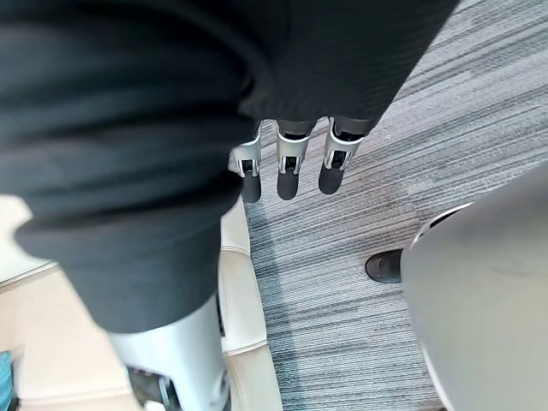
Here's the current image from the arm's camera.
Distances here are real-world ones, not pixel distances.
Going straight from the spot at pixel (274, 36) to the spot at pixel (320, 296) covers 586 mm.
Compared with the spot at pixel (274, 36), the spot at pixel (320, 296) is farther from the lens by 530 mm.
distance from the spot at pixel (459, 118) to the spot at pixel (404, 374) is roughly 526 mm
